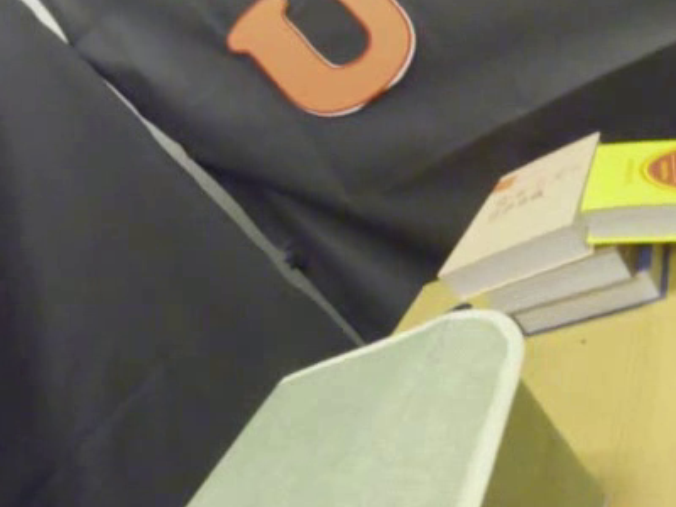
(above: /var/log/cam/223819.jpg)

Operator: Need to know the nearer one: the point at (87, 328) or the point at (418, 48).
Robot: point at (418, 48)
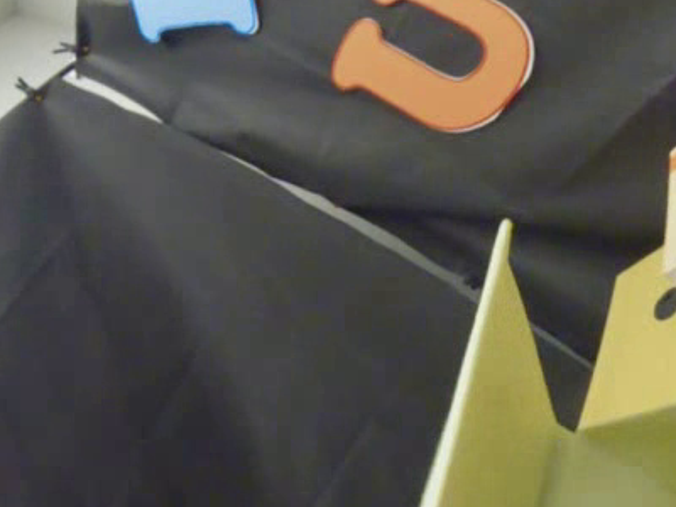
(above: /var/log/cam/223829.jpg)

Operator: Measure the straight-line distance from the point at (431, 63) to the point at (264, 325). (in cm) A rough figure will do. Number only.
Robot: 61
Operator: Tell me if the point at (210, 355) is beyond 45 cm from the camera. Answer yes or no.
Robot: yes
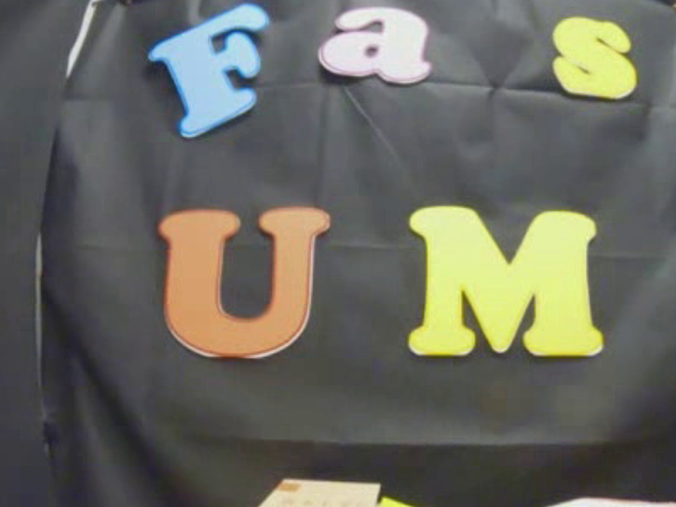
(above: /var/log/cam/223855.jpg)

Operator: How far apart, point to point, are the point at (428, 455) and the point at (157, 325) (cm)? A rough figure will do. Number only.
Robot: 55
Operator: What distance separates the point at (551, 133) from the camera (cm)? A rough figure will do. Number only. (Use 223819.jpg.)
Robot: 71
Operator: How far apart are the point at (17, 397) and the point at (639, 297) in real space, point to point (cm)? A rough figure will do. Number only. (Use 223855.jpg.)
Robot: 118
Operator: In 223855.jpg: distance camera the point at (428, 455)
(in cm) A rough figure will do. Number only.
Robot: 84
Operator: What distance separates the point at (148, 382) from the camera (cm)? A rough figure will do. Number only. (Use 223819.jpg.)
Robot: 100
